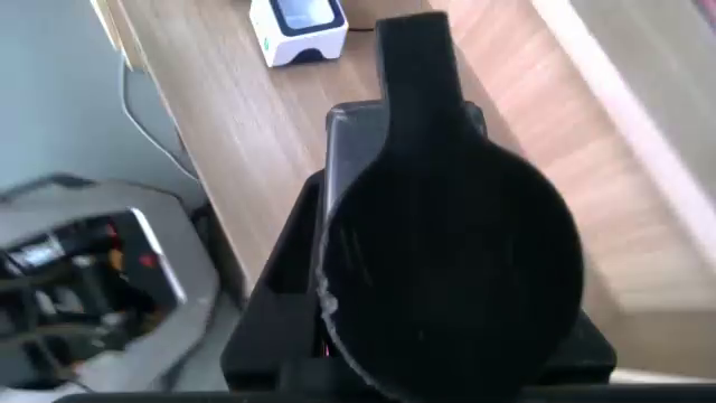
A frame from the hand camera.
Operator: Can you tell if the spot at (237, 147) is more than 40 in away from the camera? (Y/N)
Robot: N
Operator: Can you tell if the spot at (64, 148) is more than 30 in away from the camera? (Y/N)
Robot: Y
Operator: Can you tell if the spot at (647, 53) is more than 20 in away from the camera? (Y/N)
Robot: N
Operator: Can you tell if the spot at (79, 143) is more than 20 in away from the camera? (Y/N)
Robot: Y
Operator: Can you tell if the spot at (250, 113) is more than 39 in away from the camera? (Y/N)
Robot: N
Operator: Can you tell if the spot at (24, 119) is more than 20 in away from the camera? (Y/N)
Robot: Y
